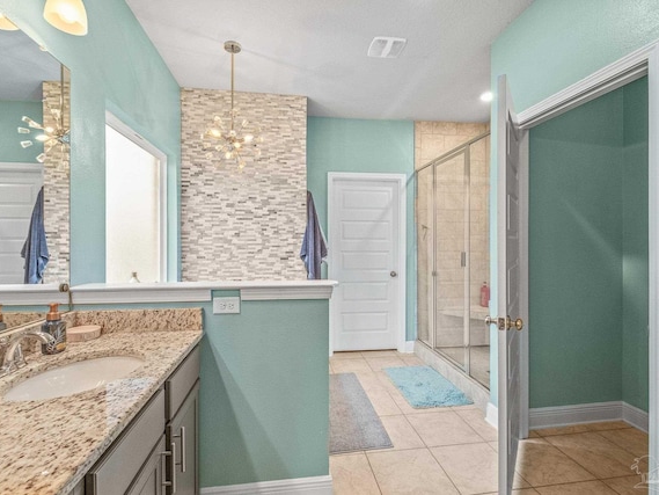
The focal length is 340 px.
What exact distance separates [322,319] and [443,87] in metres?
2.71

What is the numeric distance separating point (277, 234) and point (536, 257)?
89.8 inches

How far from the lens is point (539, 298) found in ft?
7.86

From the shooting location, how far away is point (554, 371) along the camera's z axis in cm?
243

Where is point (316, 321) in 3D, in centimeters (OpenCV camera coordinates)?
(-7, 37, 172)

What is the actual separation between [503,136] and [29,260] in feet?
6.69

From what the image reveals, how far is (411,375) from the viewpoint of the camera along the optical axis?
3427 millimetres

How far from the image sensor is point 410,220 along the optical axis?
4208 mm

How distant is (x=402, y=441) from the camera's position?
229 cm

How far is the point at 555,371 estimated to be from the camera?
2.43 metres

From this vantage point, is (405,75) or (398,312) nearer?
(405,75)

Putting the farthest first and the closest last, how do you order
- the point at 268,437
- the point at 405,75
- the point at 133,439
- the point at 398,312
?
the point at 398,312 > the point at 405,75 > the point at 268,437 > the point at 133,439

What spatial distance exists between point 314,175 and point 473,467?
3120mm

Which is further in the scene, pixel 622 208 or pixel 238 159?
pixel 238 159

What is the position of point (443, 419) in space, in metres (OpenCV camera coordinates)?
(0.85, 1.29, 2.59)

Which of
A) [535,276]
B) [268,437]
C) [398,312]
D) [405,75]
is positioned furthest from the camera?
[398,312]

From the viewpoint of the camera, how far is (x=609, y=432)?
2382mm

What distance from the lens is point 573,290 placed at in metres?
2.45

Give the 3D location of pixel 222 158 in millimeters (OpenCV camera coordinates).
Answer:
(-1065, -890, 3403)

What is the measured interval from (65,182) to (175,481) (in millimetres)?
1321

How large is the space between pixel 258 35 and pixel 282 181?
135 cm

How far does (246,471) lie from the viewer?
1670 mm
